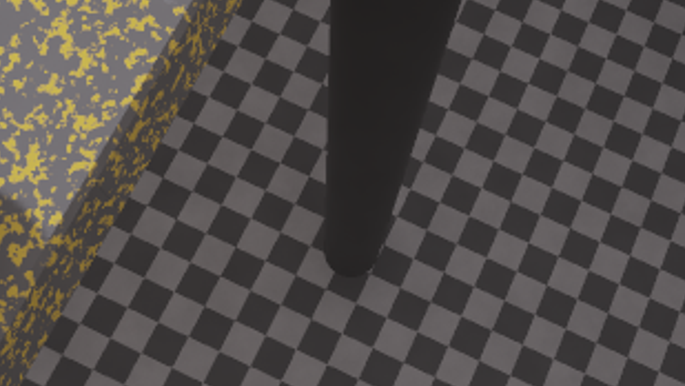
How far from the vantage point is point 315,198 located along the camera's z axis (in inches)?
46.30

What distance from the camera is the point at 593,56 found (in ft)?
4.213

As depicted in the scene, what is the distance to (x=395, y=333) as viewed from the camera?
3.617ft

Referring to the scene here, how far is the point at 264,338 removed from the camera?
109.3 centimetres

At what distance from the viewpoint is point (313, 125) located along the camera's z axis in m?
1.221

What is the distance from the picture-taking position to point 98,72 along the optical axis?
8.18 inches
